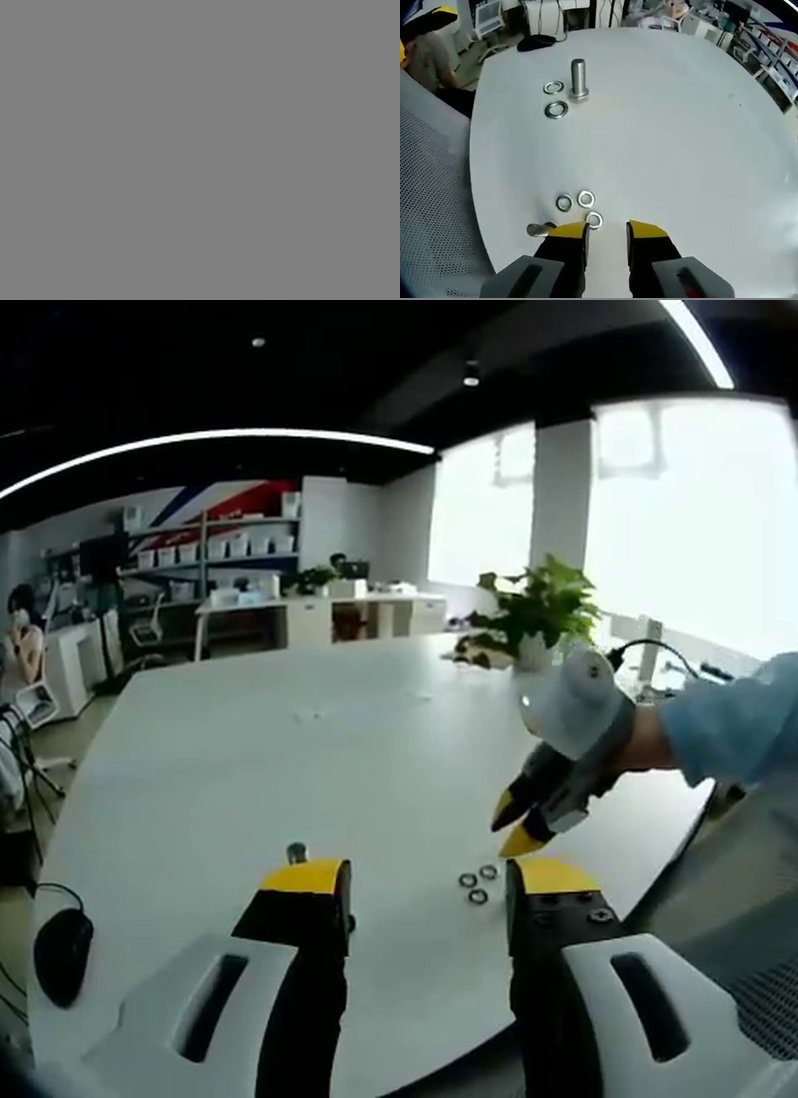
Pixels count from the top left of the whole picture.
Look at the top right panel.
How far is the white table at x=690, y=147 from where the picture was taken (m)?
About 0.202 m.

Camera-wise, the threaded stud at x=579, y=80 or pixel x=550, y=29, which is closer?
The threaded stud at x=579, y=80.

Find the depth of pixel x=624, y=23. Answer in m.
About 1.681 m.

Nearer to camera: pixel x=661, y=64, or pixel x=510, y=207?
Pixel x=510, y=207.

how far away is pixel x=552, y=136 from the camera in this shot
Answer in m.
About 0.199 m.

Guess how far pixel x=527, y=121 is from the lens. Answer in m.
About 0.210 m.

